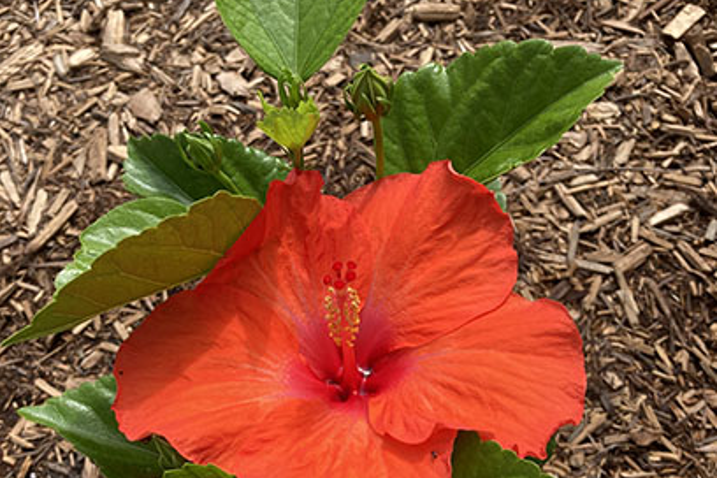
How far into the scene is the red hibiscus bloom located at 354,352, counting from the camera?
[A] 498 mm [B] 1075 mm [C] 231 mm
[A] 498 mm
How far does the hibiscus plant located at 333,338 lie from the point of view of this shot?
[A] 493 mm [B] 246 mm
[A] 493 mm
